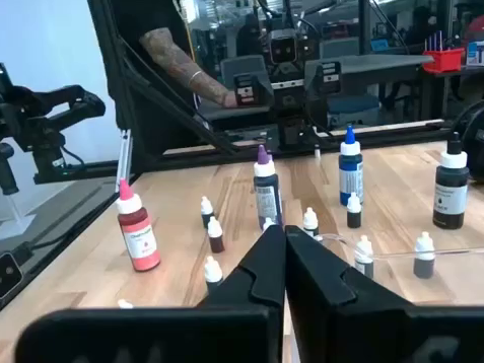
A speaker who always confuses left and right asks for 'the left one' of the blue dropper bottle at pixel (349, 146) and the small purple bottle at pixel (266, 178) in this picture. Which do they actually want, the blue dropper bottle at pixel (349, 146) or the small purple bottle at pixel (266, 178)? the blue dropper bottle
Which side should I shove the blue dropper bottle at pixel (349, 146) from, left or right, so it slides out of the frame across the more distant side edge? right
